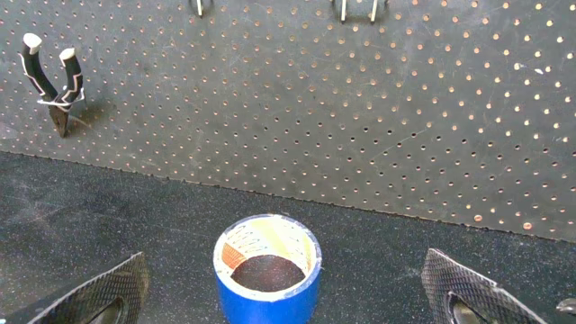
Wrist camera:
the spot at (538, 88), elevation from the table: 16.1 cm.
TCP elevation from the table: 15.9 cm.
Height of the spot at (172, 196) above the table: 0.0 cm.
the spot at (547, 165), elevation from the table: 8.7 cm.
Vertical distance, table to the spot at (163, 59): 16.0 cm.
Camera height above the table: 23.6 cm.
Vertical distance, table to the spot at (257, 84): 14.1 cm.
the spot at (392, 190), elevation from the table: 3.4 cm.
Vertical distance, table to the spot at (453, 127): 11.6 cm.
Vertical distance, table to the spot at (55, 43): 17.0 cm.
